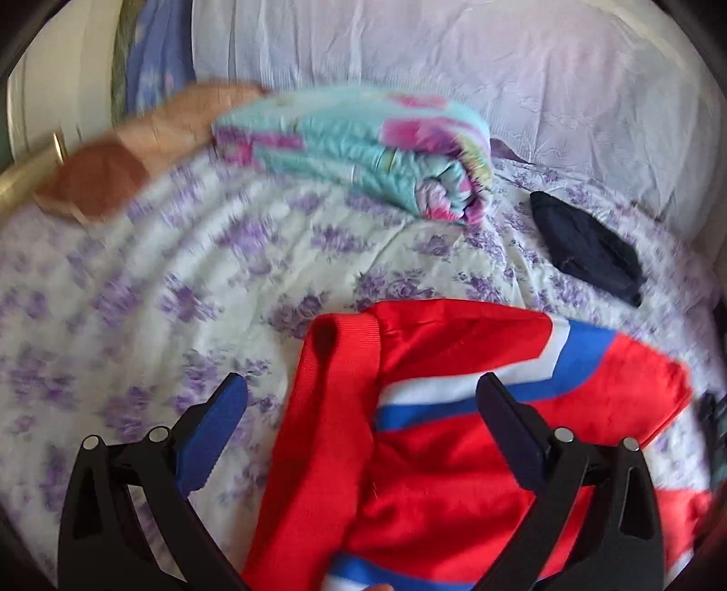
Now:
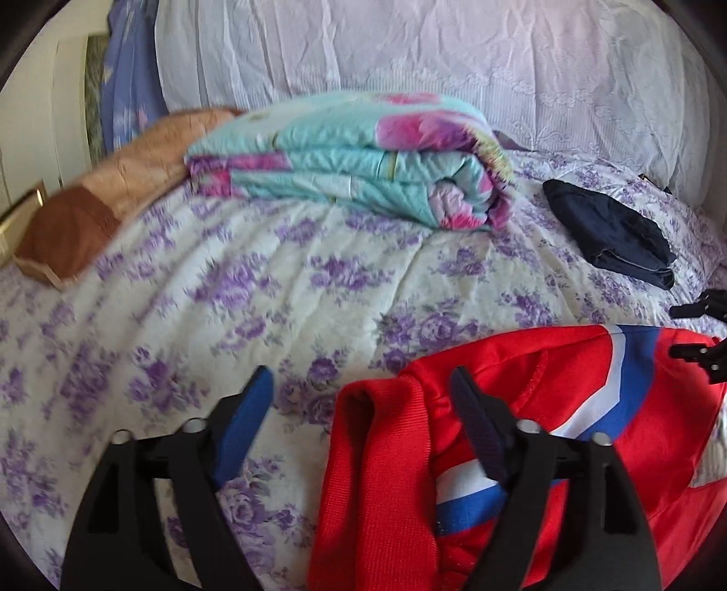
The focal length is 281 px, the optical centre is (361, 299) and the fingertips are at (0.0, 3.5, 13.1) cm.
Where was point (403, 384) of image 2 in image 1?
[363, 319]
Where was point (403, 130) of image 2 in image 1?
[403, 132]
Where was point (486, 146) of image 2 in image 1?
[470, 155]
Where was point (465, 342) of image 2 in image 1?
[420, 301]
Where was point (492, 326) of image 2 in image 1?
[445, 294]
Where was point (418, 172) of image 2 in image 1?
[410, 168]
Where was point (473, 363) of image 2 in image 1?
[421, 315]
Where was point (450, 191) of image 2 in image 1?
[434, 187]
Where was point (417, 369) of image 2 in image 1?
[375, 309]
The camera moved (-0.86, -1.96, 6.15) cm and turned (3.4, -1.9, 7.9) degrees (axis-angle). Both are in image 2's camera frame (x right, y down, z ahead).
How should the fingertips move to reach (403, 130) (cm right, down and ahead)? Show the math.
Match in image 1: (403, 132)
Lens distortion: too large to triangulate
Depth by eye ≈ 24.4 cm
Right of the camera ≈ 4.3 cm
Down from the camera ≈ -17.1 cm
Offset = (right, down, depth) − fingertips = (4.3, -17.1, 24.4) − (0.0, 3.5, 13.1) = (4.3, -20.6, 11.3) cm
Between the fingers? no
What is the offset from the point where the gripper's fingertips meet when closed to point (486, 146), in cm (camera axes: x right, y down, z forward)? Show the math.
Match in image 1: (470, 155)
Lens distortion: too large to triangulate
Depth by eye ≈ 22.8 cm
Right of the camera ≈ 12.4 cm
Down from the camera ≈ -15.1 cm
Offset = (right, down, depth) − fingertips = (12.4, -15.1, 22.8) − (0.0, 3.5, 13.1) = (12.4, -18.6, 9.7) cm
Between the fingers? no
